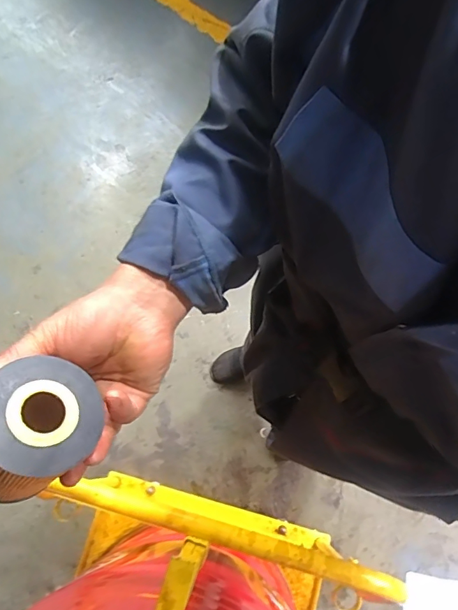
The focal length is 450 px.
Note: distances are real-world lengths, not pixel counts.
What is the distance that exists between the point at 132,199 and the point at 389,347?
1.475 meters

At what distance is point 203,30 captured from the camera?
1843 millimetres

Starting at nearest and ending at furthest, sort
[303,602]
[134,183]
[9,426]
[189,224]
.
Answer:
1. [9,426]
2. [189,224]
3. [303,602]
4. [134,183]

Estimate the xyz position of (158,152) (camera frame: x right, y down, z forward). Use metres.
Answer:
(-0.244, -0.516, 1.625)

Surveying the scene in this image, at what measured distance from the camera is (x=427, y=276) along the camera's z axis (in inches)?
9.59

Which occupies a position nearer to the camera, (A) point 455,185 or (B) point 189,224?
(A) point 455,185

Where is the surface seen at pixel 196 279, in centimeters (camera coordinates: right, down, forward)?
(-2.4, -1.6, 33.3)

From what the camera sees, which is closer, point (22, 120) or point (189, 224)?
point (189, 224)

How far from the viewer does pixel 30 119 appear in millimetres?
1775

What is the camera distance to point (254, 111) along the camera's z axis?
368mm

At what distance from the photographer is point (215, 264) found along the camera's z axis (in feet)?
1.097

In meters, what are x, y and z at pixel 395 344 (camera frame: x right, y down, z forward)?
(0.107, 0.028, 0.287)

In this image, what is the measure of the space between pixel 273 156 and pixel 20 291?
1.398 metres

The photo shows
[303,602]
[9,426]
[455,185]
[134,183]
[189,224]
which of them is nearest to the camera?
[455,185]

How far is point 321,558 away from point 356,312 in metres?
0.385

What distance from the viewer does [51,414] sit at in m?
0.261

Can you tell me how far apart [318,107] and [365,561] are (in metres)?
1.294

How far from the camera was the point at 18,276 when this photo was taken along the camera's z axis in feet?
4.987

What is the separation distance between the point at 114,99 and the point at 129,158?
28.1 cm

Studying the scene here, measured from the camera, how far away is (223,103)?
14.73 inches

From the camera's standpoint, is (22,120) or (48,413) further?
(22,120)

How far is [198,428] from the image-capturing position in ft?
4.400

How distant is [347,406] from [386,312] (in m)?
0.117
